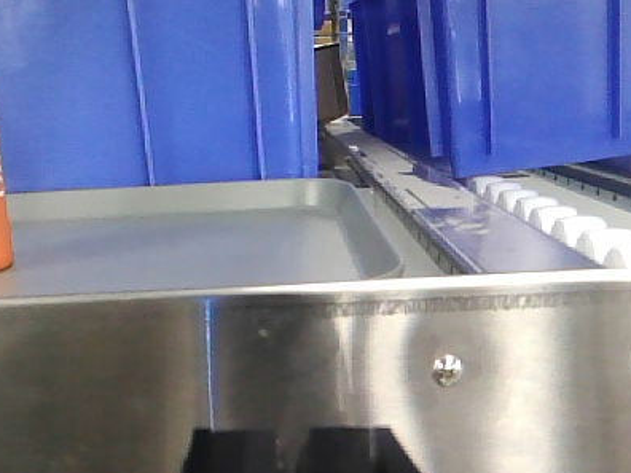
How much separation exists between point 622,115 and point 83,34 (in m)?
0.415

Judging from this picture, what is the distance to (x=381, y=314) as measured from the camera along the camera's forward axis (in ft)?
0.693

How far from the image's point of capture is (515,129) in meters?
0.631

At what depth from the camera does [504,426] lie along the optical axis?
218 mm

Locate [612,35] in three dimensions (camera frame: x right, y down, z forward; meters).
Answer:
(0.225, -0.152, 0.619)

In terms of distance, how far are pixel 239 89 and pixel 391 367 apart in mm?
294

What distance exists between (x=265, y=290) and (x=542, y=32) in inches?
19.03

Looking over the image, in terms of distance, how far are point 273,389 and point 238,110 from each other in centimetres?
28.2

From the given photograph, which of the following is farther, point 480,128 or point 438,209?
point 480,128

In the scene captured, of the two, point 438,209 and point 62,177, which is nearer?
point 438,209

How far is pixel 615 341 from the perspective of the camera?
8.71 inches

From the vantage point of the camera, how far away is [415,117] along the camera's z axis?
701mm

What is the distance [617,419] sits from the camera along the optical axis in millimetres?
221

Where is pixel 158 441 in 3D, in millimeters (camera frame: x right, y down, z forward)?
(-45, 60, 224)

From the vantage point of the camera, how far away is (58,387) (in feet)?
0.711

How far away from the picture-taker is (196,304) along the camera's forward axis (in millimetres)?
209

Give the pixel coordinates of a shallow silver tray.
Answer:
[188,238]

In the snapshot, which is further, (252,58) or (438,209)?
(252,58)
